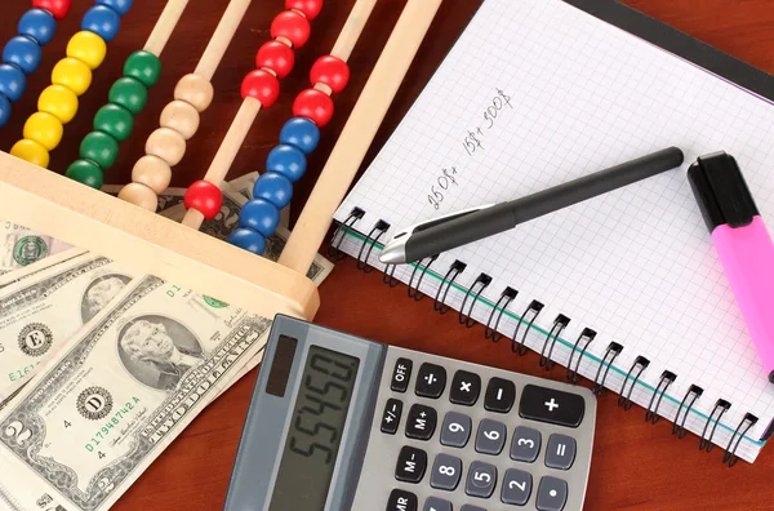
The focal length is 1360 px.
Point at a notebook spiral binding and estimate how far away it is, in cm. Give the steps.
Location: (548, 340)
Endpoints: (336, 231), (765, 436)
Size in the image = sqrt((765 - 336)^2 + (436 - 231)^2) = 475 px
Physical size ≈ 20.5 cm
Depth = focal length * physical size / size in the image = 1360 * 20.5 / 475 = 58.7 cm
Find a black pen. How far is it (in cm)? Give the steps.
Location: (519, 209)
Endpoints: (379, 256), (681, 155)
Size in the image = sqrt((681 - 379)^2 + (256 - 155)^2) = 318 px
Physical size ≈ 13.6 cm
Depth = focal length * physical size / size in the image = 1360 * 13.6 / 318 = 58.2 cm
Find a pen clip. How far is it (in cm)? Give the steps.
Location: (437, 221)
Endpoints: (390, 241), (493, 204)
Size in the image = sqrt((493 - 390)^2 + (241 - 204)^2) = 109 px
Physical size ≈ 4.7 cm
Depth = focal length * physical size / size in the image = 1360 * 4.7 / 109 = 58.6 cm
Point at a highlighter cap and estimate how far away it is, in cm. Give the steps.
Location: (721, 191)
Endpoints: (702, 156), (741, 226)
Size in the image = sqrt((741 - 702)^2 + (226 - 156)^2) = 80 px
Physical size ≈ 3.4 cm
Depth = focal length * physical size / size in the image = 1360 * 3.4 / 80 = 57.8 cm
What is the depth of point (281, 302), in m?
0.570
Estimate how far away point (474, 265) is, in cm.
59.1
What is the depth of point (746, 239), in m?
0.572
